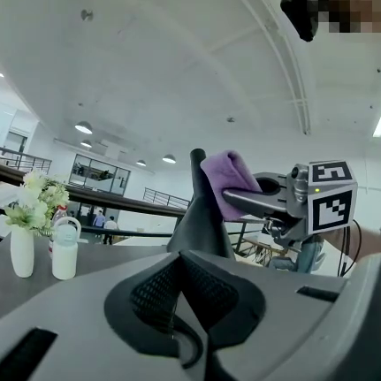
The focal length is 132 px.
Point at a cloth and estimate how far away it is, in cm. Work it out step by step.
Pixel: (231, 180)
Endpoints: (213, 192), (252, 175)
Size in pixels = sqrt((252 - 213)^2 + (192 - 175)^2) = 43 px
True size: about 6.9 cm
Depth = focal length * true size / size in pixels = 132 * 6.9 / 43 = 21.2 cm
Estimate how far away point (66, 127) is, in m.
4.51
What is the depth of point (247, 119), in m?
3.19
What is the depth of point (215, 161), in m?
0.20
